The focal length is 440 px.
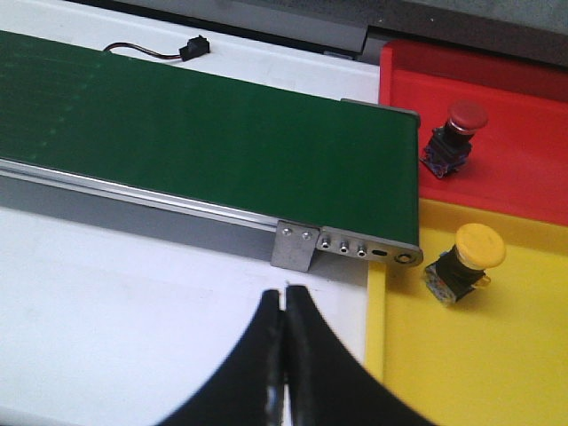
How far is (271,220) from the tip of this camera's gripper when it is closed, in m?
0.22

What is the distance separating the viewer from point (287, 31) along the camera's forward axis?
1.889ft

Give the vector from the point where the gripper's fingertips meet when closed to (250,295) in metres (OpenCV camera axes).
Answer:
(-0.029, 0.046, 0.254)

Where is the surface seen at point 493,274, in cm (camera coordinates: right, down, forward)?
(19.4, 6.6, 40.2)

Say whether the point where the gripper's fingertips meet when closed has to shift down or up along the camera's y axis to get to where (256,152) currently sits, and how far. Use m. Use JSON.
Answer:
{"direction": "up", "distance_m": 0.075}

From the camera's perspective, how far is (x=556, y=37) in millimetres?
496

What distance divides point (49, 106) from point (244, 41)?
0.930 feet

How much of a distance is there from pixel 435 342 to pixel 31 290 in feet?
1.08

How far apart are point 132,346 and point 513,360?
11.89 inches

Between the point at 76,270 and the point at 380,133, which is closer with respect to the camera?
the point at 76,270

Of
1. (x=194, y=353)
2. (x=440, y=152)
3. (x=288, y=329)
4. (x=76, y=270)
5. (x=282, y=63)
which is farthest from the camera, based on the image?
(x=282, y=63)

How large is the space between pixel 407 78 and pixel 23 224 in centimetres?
46.3

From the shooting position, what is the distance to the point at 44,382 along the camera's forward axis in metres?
0.31

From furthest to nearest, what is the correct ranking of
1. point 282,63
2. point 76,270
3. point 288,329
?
point 282,63, point 76,270, point 288,329

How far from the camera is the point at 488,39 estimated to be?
514 mm

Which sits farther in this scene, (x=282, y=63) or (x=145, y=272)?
(x=282, y=63)

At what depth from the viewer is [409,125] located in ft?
1.35

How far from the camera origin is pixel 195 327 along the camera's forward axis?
349 mm

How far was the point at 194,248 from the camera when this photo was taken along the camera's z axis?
1.283ft

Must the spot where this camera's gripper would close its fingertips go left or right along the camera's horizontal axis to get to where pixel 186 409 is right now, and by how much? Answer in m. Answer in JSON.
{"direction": "left", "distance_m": 0.017}

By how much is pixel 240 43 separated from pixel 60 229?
330 millimetres

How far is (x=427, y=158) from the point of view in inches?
18.38

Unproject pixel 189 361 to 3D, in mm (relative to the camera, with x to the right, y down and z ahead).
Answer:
(-70, 121, 334)

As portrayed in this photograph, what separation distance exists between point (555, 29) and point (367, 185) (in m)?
0.33

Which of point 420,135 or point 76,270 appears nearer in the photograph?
point 76,270

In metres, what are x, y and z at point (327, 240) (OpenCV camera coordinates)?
(0.035, 0.030, 0.337)

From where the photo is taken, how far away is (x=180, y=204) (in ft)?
1.11
